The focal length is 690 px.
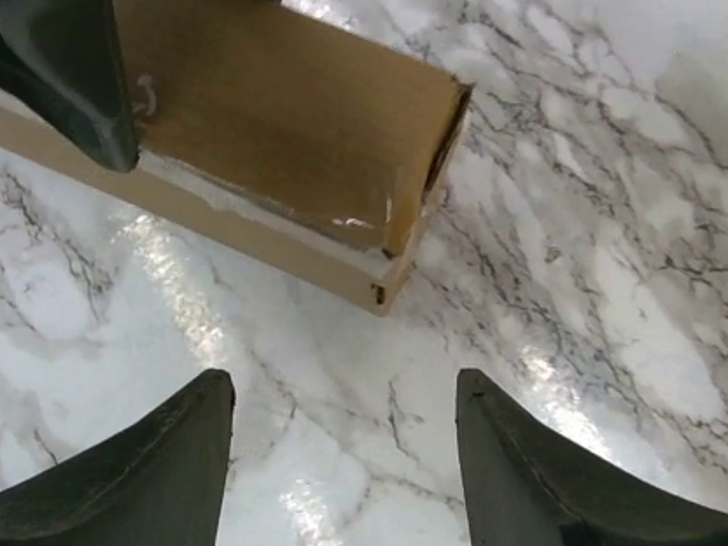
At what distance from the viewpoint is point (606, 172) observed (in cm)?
26.1

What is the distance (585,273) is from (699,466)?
0.272 feet

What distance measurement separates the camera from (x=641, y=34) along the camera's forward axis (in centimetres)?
26.3

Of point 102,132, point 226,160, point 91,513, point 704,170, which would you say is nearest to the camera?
point 91,513

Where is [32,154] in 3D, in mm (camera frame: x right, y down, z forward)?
(-128, -46, 267)

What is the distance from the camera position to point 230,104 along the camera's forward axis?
17.0 cm

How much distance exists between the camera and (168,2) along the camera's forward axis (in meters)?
0.18

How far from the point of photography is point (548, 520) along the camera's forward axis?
73 millimetres

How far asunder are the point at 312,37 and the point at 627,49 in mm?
146

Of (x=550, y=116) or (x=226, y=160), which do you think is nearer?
(x=226, y=160)

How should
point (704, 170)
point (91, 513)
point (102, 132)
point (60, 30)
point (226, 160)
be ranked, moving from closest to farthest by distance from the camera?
1. point (91, 513)
2. point (60, 30)
3. point (102, 132)
4. point (226, 160)
5. point (704, 170)

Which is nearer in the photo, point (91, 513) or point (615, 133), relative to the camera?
point (91, 513)

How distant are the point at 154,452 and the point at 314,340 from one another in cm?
16.9

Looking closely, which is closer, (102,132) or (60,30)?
(60,30)

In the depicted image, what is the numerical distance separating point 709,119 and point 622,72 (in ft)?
0.12

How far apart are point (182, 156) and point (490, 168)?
5.33 inches

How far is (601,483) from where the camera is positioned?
8.5 centimetres

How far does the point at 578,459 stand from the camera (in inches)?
3.69

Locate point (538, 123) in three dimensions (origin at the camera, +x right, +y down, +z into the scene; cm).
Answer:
(6.7, -5.7, 26.4)

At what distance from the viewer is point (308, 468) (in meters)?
0.27

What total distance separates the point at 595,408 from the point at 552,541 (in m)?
0.20

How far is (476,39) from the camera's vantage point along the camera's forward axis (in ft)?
0.88

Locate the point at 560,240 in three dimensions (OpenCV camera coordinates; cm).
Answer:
(7.5, -1.2, 26.1)
